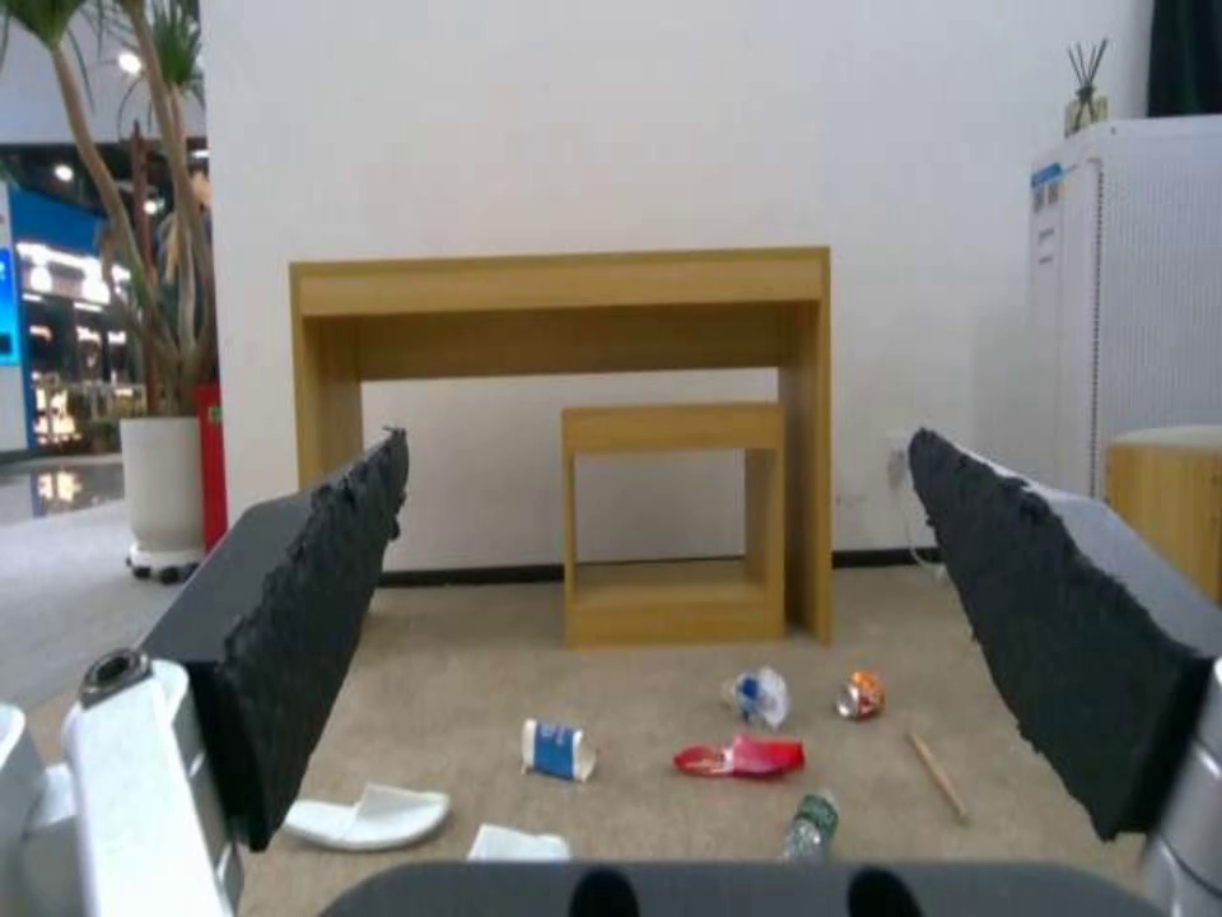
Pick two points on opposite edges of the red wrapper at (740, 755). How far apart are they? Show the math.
Real size ~ 22.0 cm
Endpoints: (676, 754), (803, 757)
Size in the image = sqrt((803 - 676)**2 + (757 - 754)**2) = 127 px
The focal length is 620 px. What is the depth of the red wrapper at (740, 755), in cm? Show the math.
Depth = focal length * real size / size in the image = 620 * 22.0 / 127 = 107.4 cm
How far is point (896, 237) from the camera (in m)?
2.19
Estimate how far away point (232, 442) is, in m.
2.14
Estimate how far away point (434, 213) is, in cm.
213.0
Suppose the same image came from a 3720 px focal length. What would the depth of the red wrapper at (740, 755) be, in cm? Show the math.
Depth = focal length * real size / size in the image = 3720 * 22.0 / 127 = 644.4 cm
